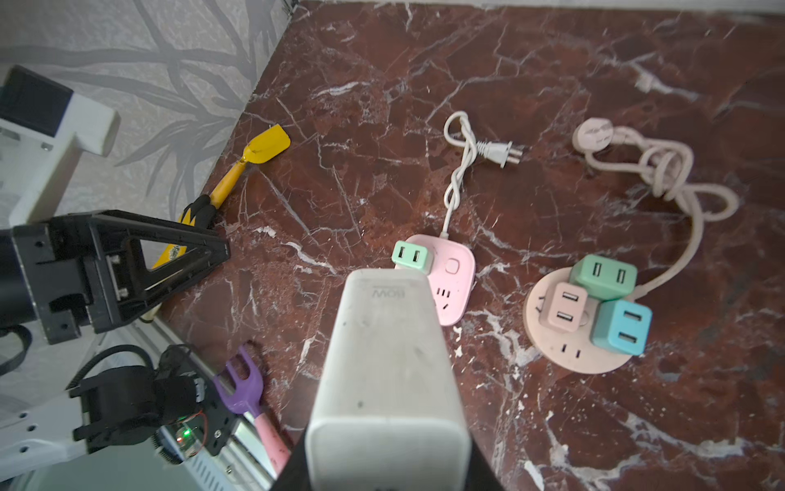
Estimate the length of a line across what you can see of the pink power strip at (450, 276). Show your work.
Real size: about 9.3 cm
Edges: (435, 237), (465, 311)
Size in the image = sqrt((465 - 435)^2 + (311 - 237)^2) = 80 px
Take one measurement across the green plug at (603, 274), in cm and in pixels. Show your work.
Real size: about 3.7 cm
Edges: (597, 298), (608, 258)
Size in the image = sqrt((608 - 597)^2 + (298 - 258)^2) = 41 px
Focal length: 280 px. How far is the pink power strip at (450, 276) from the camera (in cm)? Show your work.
Depth = focal length * real size / size in the image = 280 * 9.3 / 80 = 32.5 cm
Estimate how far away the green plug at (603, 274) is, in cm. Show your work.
Depth = focal length * real size / size in the image = 280 * 3.7 / 41 = 25.3 cm
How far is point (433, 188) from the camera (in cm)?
41.0
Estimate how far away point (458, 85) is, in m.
0.44
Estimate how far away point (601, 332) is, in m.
0.25
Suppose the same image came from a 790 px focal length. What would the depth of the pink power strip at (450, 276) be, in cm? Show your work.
Depth = focal length * real size / size in the image = 790 * 9.3 / 80 = 91.8 cm
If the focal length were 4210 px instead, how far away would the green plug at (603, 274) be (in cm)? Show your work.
Depth = focal length * real size / size in the image = 4210 * 3.7 / 41 = 379.9 cm
